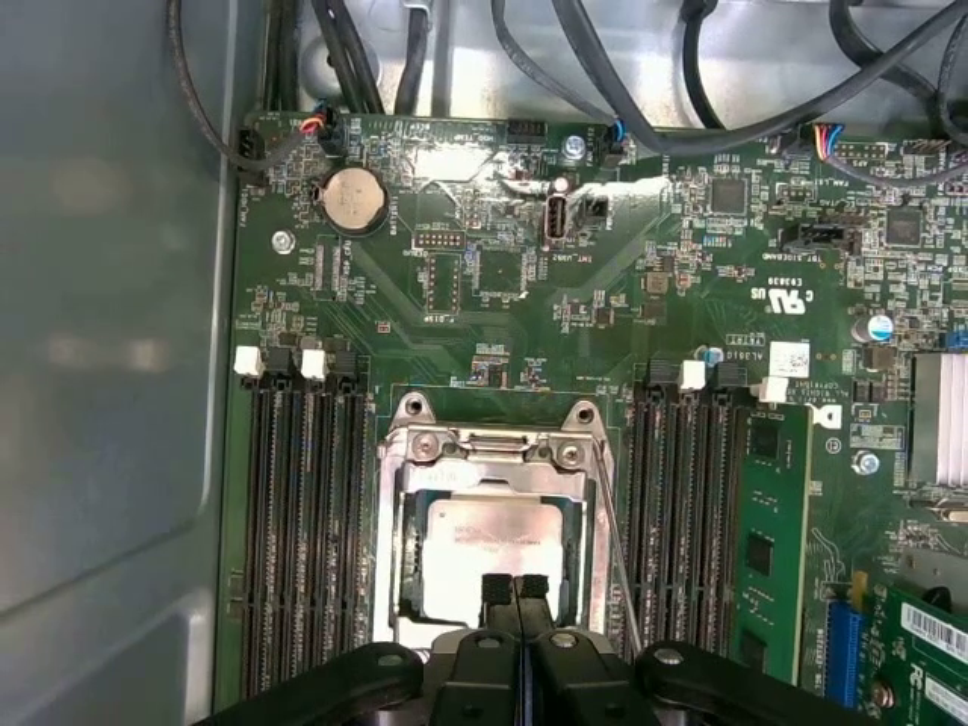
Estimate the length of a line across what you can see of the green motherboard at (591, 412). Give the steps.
True span ~ 22.4 cm
Endpoints: (228, 411), (910, 414)
Span in pixels = sqrt((910 - 228)**2 + (414 - 411)**2) = 682 px
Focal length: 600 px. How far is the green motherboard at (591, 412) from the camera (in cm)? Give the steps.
Depth = focal length * true span / span in pixels = 600 * 22.4 / 682 = 19.7 cm
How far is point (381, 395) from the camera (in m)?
0.198
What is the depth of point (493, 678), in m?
0.099
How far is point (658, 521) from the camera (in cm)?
19.5
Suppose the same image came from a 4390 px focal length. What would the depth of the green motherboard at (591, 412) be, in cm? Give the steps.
Depth = focal length * true span / span in pixels = 4390 * 22.4 / 682 = 144.2 cm
